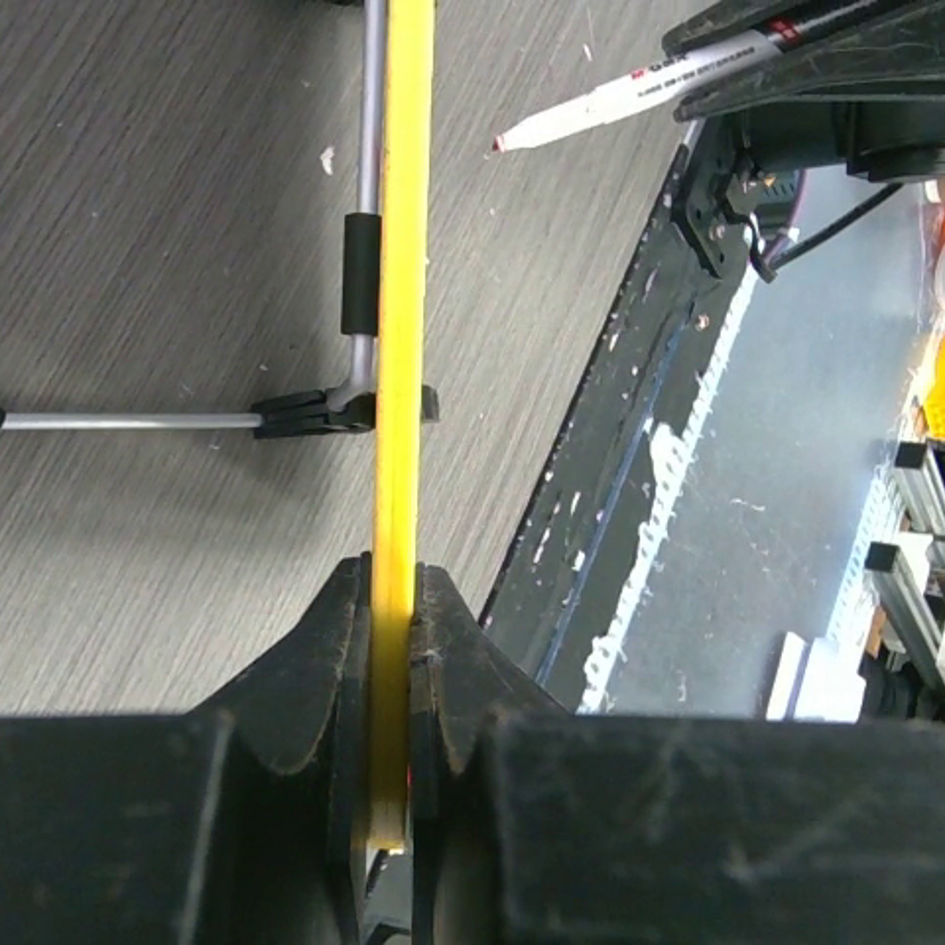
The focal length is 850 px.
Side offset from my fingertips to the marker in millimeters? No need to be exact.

83 millimetres to the right, approximately.

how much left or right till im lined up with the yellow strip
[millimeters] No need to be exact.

Looks like 5 millimetres to the right.

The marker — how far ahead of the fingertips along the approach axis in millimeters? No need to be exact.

The marker is 141 millimetres ahead.

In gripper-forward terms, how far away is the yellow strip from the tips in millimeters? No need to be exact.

26 millimetres.

